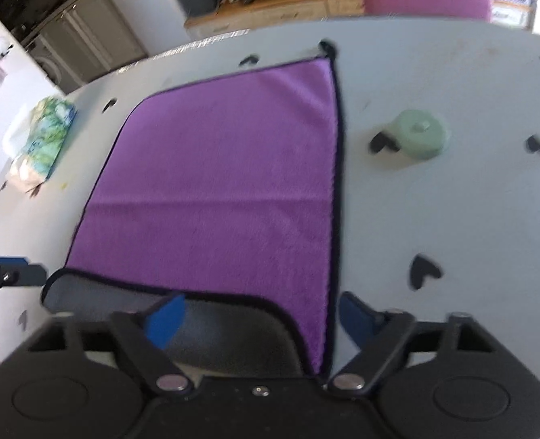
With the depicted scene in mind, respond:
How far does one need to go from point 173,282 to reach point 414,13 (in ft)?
5.61

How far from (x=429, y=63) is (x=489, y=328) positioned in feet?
0.92

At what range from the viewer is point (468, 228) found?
0.19m

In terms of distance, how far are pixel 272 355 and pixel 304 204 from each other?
0.12 m

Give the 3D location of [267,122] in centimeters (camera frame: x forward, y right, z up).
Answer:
(28.9, -0.3, 9.7)

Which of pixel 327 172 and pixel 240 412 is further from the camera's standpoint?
pixel 327 172

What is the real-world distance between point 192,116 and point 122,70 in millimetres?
321

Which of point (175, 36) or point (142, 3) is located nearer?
point (142, 3)

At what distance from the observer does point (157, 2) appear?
1.58m

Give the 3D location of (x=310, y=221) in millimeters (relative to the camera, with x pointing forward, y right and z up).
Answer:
(227, 31, -2)

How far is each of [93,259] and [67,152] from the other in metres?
0.26

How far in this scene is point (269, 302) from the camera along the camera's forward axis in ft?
0.63

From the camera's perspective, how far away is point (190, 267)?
0.787 ft

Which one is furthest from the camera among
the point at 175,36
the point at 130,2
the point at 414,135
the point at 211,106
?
the point at 175,36

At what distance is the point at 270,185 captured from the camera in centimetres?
25.4

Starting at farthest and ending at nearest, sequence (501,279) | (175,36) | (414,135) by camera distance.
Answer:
1. (175,36)
2. (414,135)
3. (501,279)

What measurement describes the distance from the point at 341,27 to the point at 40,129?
497 mm

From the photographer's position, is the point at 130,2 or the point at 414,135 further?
the point at 130,2

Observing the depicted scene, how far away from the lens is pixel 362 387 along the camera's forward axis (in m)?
0.05

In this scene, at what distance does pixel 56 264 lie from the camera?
30.3 centimetres

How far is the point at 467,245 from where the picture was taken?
18.5 centimetres

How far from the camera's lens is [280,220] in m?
0.24

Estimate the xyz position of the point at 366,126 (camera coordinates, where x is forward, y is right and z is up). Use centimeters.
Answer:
(25.9, 8.9, 8.5)
